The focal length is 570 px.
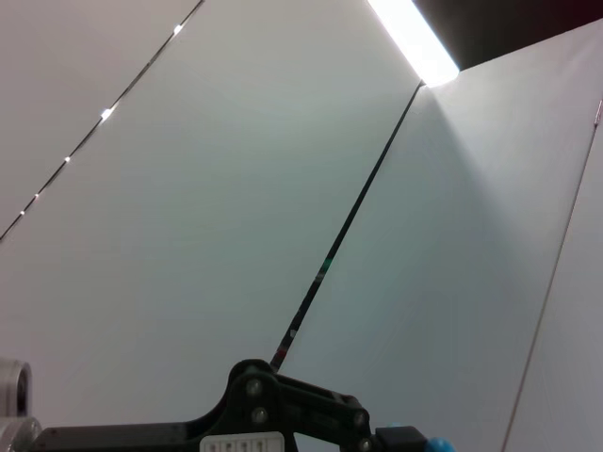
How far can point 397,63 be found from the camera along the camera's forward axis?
1.027 m

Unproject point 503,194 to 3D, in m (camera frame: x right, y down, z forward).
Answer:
(0.251, -0.042, 0.736)

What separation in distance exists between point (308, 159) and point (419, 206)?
0.188 meters

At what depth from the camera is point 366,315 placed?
0.800 metres

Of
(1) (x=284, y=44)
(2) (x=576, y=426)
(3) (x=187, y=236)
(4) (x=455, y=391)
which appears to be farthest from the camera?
(1) (x=284, y=44)

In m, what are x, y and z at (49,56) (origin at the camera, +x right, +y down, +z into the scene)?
(-0.305, -0.201, 0.682)

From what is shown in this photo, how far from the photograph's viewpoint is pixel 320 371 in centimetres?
80.1

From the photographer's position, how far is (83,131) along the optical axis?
702 mm

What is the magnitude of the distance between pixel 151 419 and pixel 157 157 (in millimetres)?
336

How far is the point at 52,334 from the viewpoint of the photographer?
66.1 centimetres

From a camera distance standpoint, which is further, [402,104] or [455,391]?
[402,104]

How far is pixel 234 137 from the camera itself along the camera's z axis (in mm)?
823

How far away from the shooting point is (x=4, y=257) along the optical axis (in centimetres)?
63.7

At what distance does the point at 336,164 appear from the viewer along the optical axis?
0.929 m

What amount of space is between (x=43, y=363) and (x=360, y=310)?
41.1 cm

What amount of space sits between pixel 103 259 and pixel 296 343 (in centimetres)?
31.0

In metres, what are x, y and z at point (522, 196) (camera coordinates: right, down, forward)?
(0.265, -0.038, 0.709)

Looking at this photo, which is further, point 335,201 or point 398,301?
point 335,201

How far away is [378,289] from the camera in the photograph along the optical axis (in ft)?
2.679

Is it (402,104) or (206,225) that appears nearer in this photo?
(206,225)

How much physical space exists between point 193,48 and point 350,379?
500mm

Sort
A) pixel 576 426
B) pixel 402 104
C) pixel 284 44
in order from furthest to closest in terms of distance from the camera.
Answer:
pixel 402 104 > pixel 284 44 > pixel 576 426

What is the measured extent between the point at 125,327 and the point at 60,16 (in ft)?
1.263
